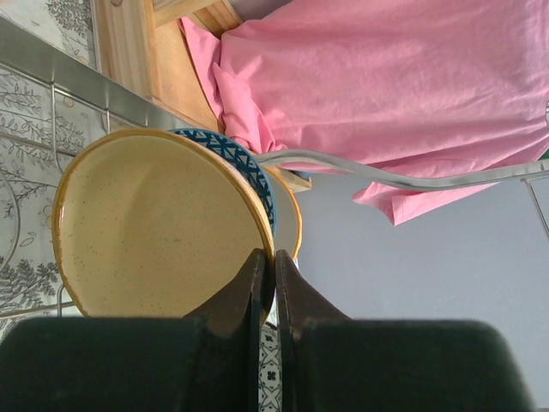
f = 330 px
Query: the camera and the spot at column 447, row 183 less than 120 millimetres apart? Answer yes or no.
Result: no
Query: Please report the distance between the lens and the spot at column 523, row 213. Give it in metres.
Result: That's 0.672 metres.
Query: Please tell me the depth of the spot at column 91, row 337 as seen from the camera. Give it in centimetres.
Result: Maybe 3.2 centimetres.
